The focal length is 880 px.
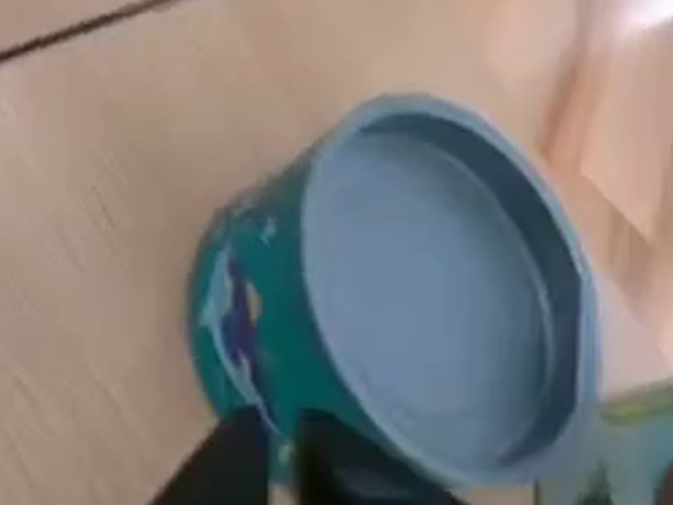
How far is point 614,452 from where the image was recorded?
177mm

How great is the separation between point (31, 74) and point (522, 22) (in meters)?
0.231

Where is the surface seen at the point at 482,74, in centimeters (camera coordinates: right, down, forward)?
(3.6, -4.5, 23.0)

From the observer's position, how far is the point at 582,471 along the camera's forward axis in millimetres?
182

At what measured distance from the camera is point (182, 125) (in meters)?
0.163

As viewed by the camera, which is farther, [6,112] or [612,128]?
[612,128]

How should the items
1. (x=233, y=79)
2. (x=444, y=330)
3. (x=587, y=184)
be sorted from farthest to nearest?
(x=587, y=184) > (x=233, y=79) > (x=444, y=330)

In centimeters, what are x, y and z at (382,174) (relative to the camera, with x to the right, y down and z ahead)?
(0.7, -1.3, 15.3)

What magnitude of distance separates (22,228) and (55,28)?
0.088 metres

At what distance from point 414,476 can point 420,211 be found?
0.077m

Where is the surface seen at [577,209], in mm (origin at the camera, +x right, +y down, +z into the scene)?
(81, -14, 318)

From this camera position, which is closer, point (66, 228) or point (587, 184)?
point (66, 228)

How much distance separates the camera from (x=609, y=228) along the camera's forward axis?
0.326 meters

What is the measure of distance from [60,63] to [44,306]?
4.5cm

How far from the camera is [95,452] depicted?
131 millimetres

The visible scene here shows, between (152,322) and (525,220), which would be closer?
(152,322)

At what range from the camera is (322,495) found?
8.7 centimetres

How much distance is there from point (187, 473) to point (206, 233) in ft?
0.265

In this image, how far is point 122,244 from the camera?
0.146m

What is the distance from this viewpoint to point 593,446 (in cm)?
18.2

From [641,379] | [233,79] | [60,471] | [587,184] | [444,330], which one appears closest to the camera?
[60,471]

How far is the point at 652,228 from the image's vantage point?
344mm
